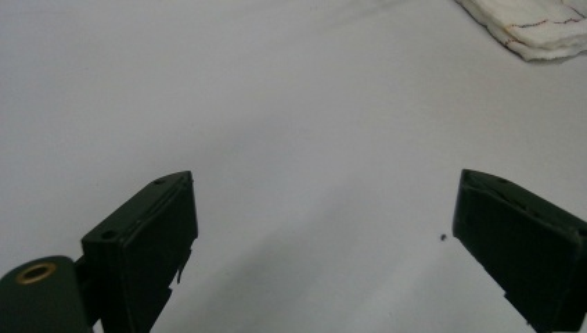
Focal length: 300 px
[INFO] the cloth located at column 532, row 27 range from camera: 273mm
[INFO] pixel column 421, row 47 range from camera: 262mm
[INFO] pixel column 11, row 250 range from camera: 130mm
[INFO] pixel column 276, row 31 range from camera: 257mm
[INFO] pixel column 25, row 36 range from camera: 221mm
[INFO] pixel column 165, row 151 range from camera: 170mm
